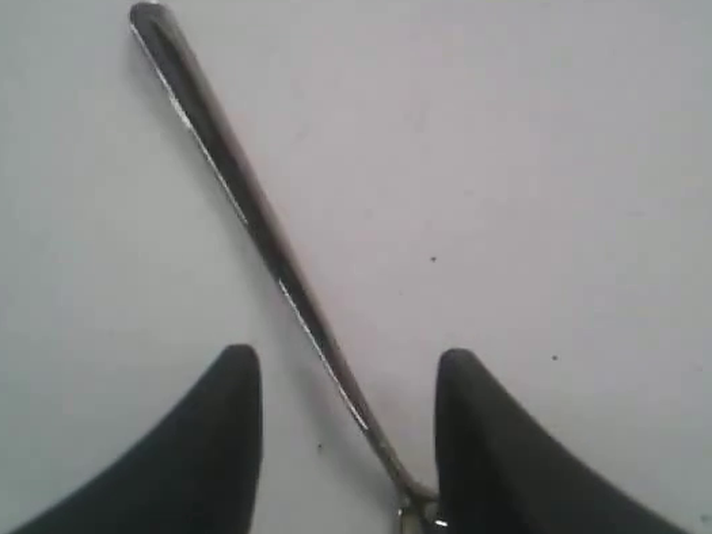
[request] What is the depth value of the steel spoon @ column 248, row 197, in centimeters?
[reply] 18.4 cm
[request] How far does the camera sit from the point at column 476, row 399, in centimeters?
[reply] 11.3 cm
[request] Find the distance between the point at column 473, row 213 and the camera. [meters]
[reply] 0.195 m
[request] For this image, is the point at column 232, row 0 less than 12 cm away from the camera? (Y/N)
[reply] N
